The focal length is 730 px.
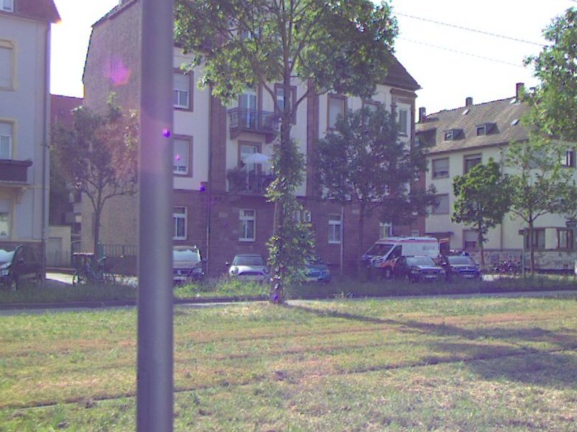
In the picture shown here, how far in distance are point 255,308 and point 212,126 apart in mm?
25777

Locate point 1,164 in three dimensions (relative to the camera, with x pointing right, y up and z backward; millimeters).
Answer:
(-13003, 2240, -32291)

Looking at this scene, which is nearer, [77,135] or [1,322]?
[1,322]

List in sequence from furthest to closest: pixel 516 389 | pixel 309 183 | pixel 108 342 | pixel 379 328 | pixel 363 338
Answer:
pixel 309 183 → pixel 379 328 → pixel 363 338 → pixel 108 342 → pixel 516 389

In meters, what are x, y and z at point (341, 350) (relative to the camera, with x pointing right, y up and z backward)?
(0.67, -1.65, -9.35)

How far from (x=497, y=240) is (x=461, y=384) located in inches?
2228

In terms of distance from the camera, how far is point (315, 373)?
736cm

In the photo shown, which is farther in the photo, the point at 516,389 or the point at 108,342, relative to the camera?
the point at 108,342

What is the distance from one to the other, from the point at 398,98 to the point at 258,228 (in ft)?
45.8

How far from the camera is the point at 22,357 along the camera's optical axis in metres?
8.23

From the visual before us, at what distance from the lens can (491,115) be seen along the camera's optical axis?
6539cm

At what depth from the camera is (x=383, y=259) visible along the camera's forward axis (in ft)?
140

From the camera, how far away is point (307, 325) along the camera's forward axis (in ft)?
39.7

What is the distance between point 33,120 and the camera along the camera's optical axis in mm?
34156

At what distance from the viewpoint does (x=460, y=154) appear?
64997mm

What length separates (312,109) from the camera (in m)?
43.9

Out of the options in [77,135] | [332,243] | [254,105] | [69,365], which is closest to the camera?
[69,365]

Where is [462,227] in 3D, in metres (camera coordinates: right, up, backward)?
(14.99, -1.00, -64.64)

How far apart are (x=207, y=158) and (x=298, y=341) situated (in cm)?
3043

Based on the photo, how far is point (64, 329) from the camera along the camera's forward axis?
434 inches

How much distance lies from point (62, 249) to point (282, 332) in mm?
41442

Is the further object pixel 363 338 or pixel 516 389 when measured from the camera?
pixel 363 338

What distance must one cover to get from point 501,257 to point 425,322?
44213 millimetres
